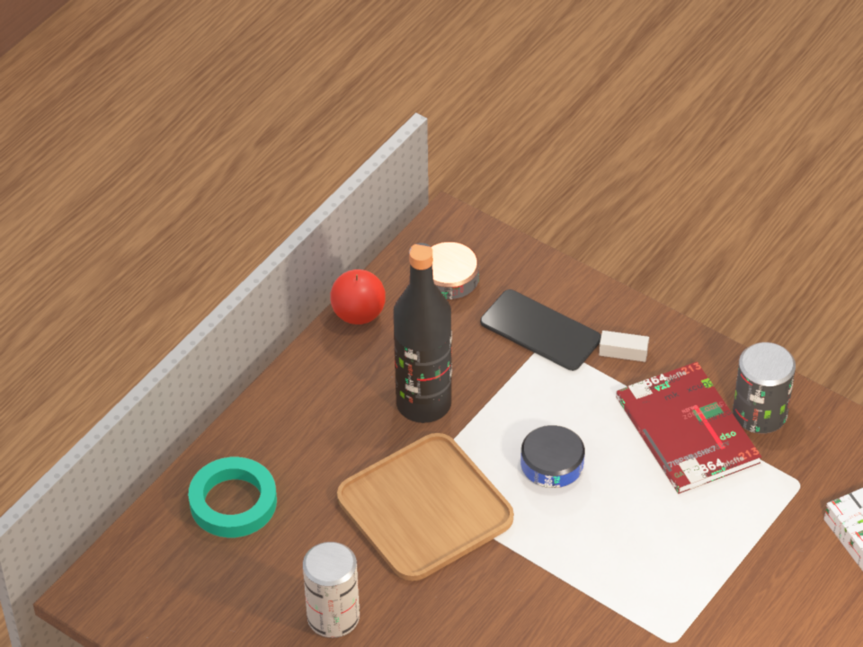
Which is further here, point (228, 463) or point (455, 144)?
point (455, 144)

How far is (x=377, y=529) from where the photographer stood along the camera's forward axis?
3.15m

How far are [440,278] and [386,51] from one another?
1379 millimetres

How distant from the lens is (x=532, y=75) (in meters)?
4.65

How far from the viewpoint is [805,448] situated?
324.1cm

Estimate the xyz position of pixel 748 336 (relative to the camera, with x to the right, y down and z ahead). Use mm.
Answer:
(550, 23, 4214)

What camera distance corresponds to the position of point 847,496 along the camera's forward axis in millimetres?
3143

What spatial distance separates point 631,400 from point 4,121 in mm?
1756

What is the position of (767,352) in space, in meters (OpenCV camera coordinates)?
(0.444, 0.039, 3.207)

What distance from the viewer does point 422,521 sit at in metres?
3.16

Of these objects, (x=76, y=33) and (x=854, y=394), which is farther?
(x=76, y=33)

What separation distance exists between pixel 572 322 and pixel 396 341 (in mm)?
314

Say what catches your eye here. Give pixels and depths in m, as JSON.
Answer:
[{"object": "can", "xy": [552, 456], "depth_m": 3.190}]

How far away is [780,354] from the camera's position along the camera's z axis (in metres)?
3.21

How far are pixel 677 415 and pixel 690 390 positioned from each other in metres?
0.05

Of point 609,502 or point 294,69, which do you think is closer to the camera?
point 609,502

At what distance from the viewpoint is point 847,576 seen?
3105 mm

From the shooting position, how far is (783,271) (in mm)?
4312
